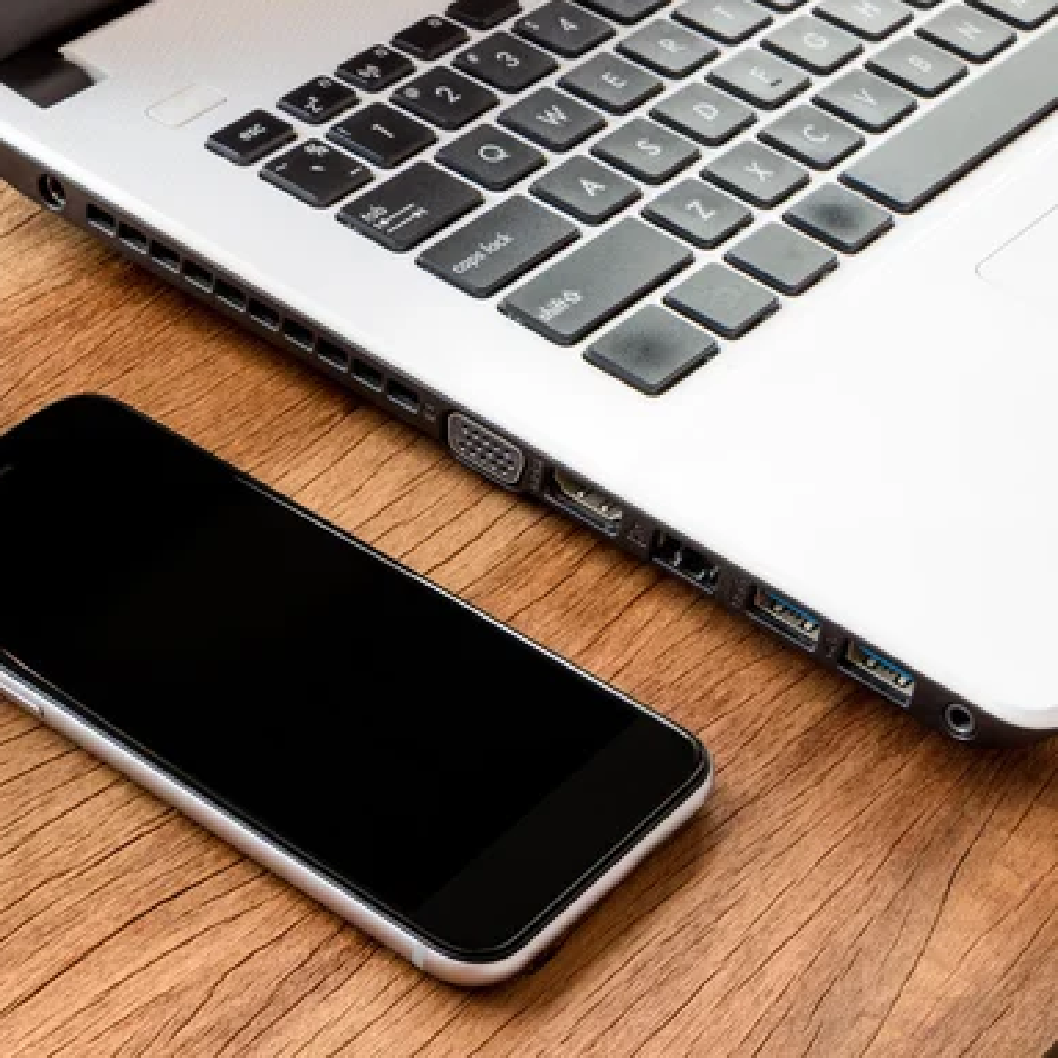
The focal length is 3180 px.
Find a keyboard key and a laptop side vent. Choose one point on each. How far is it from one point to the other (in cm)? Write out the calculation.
Keyboard key: at (595, 283), depth ≈ 58.2 cm
Laptop side vent: at (258, 316), depth ≈ 60.0 cm
Gap across the image ≈ 6.2 cm
Depth gap = 60.0 - 58.2 = 1.8 cm
Straight-line distance = √(gap across the image² + depth gap²) = √(6.2² + 1.8²) = 6.5 cm
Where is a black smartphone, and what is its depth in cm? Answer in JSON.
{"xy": [285, 686], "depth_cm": 53.0}
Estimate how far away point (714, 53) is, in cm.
65.1
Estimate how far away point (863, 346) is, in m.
0.577
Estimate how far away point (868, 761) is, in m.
0.531
